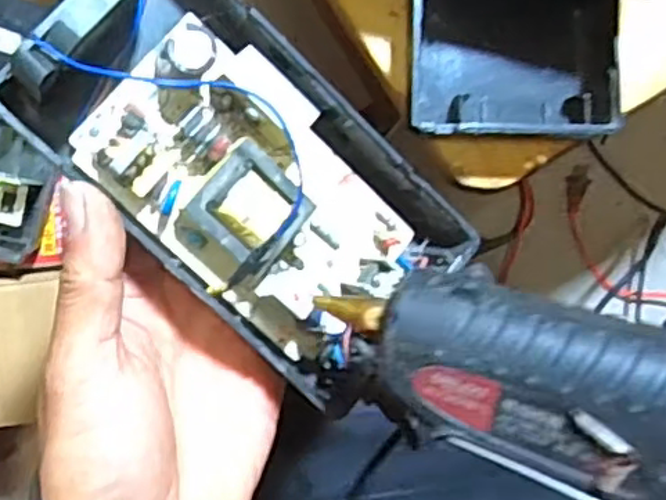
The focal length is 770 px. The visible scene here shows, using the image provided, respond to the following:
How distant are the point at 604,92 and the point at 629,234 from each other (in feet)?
2.035

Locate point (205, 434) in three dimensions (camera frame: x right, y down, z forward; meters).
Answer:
(-0.048, 0.067, 0.284)

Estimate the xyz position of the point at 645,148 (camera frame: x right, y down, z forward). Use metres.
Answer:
(0.367, -0.124, 0.965)

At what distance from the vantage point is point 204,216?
0.872ft

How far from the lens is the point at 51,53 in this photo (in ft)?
0.734

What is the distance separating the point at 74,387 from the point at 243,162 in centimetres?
9.5

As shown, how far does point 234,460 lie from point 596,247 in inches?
28.00

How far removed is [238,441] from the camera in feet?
0.943

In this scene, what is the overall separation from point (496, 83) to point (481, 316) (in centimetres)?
16.2

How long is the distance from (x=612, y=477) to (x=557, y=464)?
1.4 cm

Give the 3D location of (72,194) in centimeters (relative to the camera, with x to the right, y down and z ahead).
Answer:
(-8.5, -1.8, 24.1)

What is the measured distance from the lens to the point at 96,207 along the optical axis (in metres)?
0.241

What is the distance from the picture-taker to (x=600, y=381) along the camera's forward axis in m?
0.207

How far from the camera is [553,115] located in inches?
13.65

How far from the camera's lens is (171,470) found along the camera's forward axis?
26.5 cm

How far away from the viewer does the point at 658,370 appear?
205 mm

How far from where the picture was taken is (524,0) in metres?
0.339
